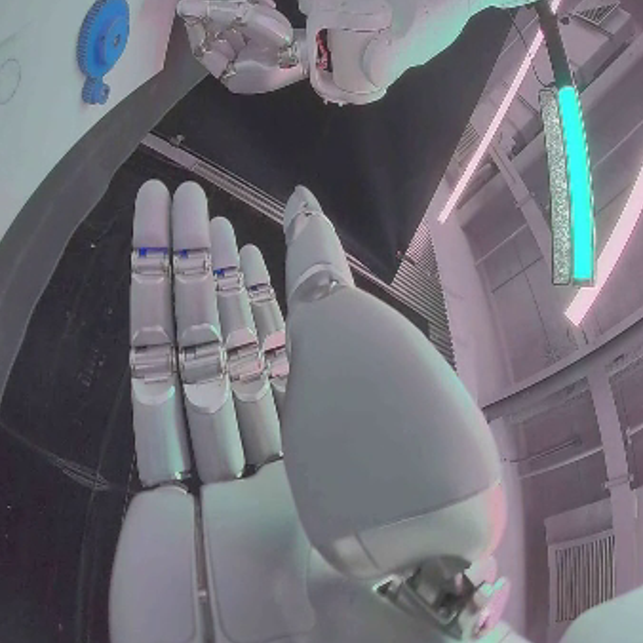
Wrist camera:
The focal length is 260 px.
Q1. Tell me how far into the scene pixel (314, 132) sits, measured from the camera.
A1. 973 millimetres

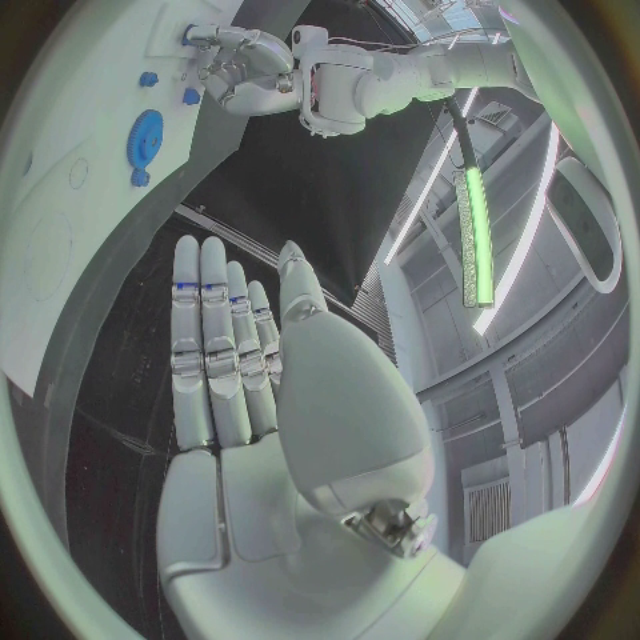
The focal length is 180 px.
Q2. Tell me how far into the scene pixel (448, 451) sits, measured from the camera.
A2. 1651 millimetres

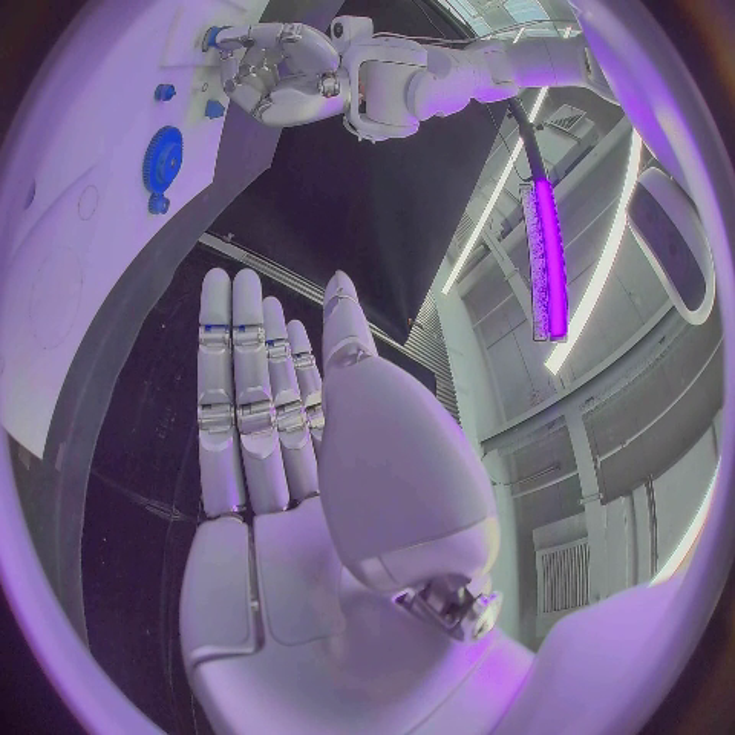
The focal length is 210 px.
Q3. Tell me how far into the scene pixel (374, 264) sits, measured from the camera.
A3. 1166 millimetres

